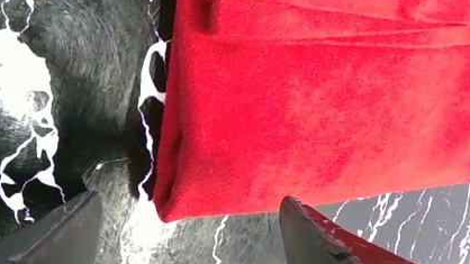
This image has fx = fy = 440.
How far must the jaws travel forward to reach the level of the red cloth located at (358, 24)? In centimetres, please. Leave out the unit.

6.2

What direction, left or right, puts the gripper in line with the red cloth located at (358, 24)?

right

